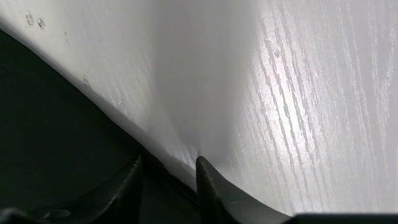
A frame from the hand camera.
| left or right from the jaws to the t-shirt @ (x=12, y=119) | Left |
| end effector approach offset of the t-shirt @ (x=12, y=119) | 20 mm |
